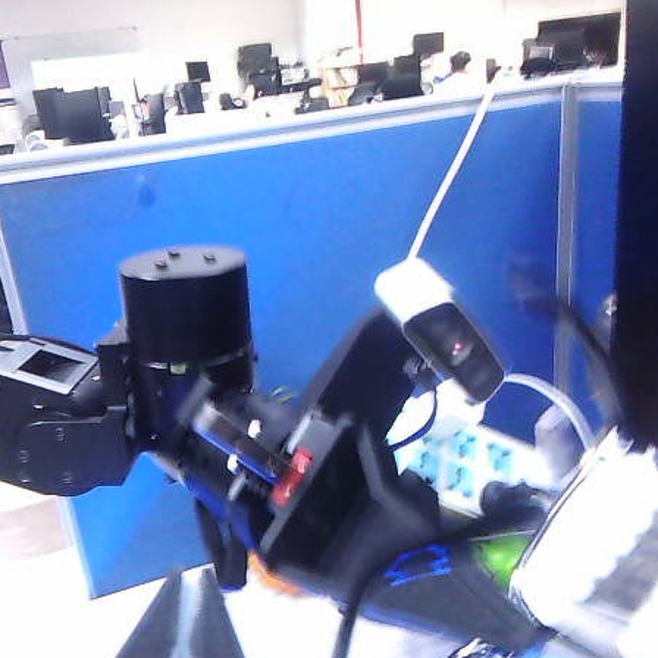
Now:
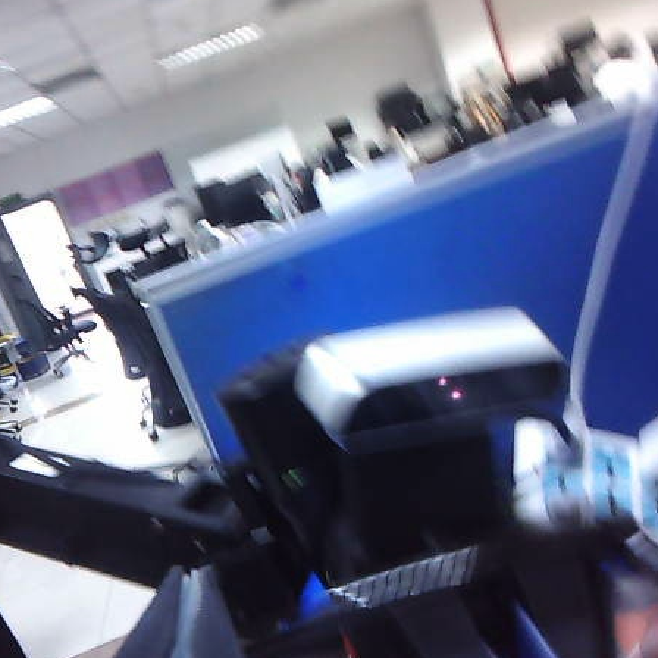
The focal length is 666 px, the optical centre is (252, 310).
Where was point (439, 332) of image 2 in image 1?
moved
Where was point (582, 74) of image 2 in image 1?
[424, 79]
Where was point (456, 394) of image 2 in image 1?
moved
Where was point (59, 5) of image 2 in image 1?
out of view
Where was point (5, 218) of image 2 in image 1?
out of view
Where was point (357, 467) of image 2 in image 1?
moved
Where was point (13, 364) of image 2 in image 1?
out of view
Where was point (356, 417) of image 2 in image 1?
moved
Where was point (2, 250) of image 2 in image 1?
out of view
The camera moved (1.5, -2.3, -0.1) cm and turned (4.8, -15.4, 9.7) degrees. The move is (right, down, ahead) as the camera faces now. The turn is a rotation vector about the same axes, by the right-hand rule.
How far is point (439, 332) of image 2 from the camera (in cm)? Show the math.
Same point in image 1: it moved, so can't triangulate
Depth by eye ~ 19.9 cm
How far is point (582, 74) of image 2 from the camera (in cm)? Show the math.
Same point in image 1: (424, 79)
Lens distortion: small
Corrected for the turn = (424, 79) rotated by (-4.8, 15.4, -9.7) degrees = (583, 76)
Shift in y = 76 - 74 = 2 px, too small to triangulate
Depth by eye ~ 559.7 cm
